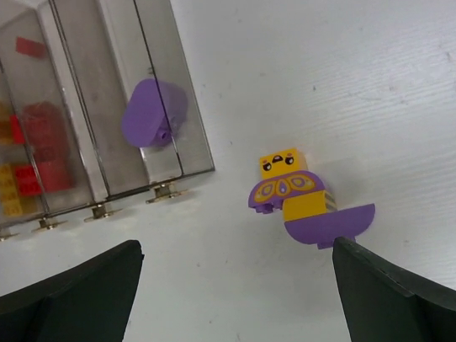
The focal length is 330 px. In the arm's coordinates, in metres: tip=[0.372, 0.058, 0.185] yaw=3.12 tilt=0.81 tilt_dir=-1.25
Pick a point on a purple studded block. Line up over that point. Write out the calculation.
Purple studded block: pixel (146, 125)
Going straight down, the gripper lands at: (288, 212)
Gap right in the image ≈ -0.135 m
Gap up in the image ≈ 0.070 m
Image right, in the arm's axes = (cos(yaw), sin(yaw)) = (cos(3.12), sin(3.12)) = (-1.000, 0.022)
Image up, in the arm's axes = (-sin(yaw), cos(yaw)) = (-0.022, -1.000)
Move = gap right · image right + gap up · image up = -0.135 · (-1.000, 0.022) + 0.070 · (-0.022, -1.000) = (0.133, -0.073) m
Goal = tip + move = (0.372, 0.058) + (0.133, -0.073) = (0.505, -0.015) m
Distance to move = √(0.133² + (-0.073)²) = 0.152 m
Lined up to begin with (within 0.02 m)? 0.152 ≥ 0.02, so no
